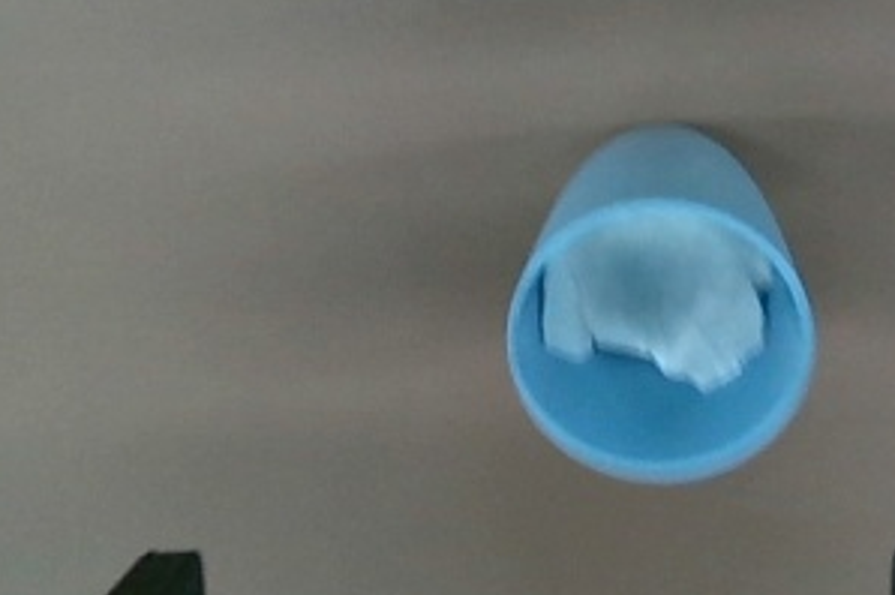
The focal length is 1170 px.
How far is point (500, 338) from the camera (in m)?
0.42
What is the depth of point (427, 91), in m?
0.39
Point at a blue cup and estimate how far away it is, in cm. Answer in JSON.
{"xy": [626, 422], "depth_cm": 33.0}
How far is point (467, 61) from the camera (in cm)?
38.3
